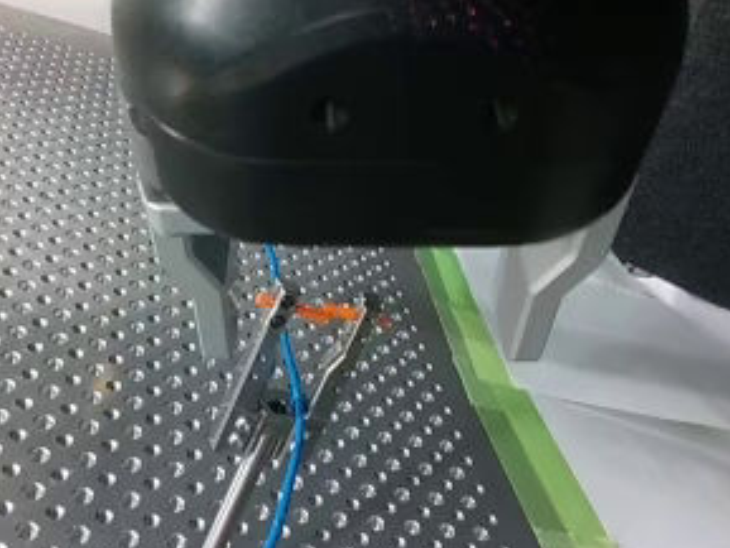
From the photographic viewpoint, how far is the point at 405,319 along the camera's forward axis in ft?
1.774

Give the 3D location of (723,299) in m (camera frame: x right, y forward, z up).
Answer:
(0.377, 0.839, -0.027)

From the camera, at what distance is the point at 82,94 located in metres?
0.638

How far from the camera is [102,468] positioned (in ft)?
1.100

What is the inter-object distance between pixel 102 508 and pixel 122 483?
0.055 ft

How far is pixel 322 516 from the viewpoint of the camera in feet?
1.192

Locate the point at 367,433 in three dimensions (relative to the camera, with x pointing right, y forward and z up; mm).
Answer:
(1, 426, -89)

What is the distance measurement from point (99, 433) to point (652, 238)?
2.223ft

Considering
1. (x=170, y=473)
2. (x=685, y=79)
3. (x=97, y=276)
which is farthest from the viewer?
(x=685, y=79)

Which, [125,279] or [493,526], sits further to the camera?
[125,279]

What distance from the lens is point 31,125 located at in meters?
0.565

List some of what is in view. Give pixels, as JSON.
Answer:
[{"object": "orange-tipped clip", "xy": [314, 314]}, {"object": "cable", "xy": [299, 412]}]

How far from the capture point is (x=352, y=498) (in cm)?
38.1

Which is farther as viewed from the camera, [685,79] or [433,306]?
[685,79]

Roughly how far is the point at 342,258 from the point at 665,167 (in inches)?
16.88

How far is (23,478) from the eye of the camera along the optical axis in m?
0.315

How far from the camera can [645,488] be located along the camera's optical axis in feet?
1.605

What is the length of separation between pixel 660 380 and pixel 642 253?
10.67 inches
